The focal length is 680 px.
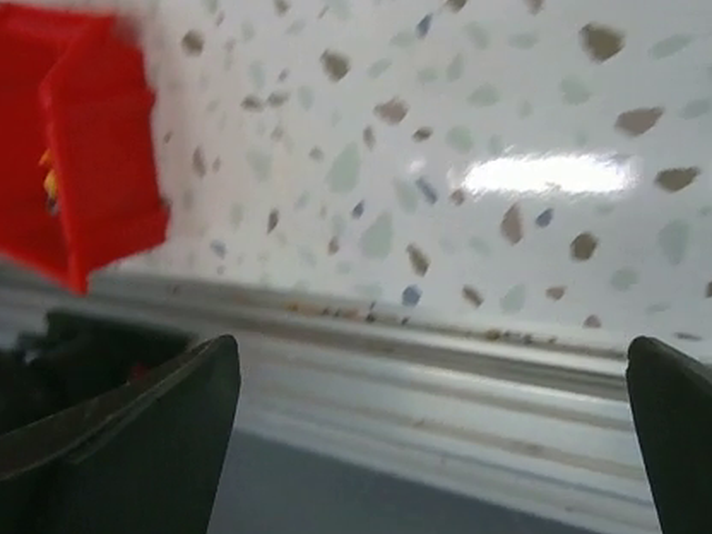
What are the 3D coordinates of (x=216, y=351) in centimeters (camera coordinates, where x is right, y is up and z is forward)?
(-2.7, -1.7, 13.8)

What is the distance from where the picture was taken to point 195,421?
12.6 cm

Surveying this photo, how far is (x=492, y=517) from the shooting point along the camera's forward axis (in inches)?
16.73

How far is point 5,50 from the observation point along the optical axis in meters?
0.503

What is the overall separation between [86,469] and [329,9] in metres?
0.327

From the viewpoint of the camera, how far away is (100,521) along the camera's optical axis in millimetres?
92

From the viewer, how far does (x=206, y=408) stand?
13.1 centimetres

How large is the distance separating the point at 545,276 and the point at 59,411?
40.2 cm

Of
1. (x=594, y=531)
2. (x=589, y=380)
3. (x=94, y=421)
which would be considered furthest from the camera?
(x=594, y=531)

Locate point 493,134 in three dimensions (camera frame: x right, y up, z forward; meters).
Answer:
(0.070, 0.067, 0.335)

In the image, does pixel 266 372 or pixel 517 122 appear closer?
pixel 517 122

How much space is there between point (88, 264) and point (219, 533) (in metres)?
0.308

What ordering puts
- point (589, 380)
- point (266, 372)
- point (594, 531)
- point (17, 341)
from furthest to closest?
point (17, 341) → point (266, 372) → point (594, 531) → point (589, 380)

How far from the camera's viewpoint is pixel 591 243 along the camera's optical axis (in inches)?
12.67

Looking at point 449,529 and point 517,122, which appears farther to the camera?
point 449,529

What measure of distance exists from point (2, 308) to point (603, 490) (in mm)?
650

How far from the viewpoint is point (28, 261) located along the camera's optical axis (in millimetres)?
514

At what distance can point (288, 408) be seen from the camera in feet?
1.691

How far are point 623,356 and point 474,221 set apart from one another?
0.345 feet

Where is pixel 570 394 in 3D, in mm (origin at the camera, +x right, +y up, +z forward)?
(118, -70, 359)

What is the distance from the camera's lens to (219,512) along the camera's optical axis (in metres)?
0.635

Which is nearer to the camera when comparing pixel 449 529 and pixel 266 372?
pixel 449 529

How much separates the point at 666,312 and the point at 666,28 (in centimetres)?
13.1
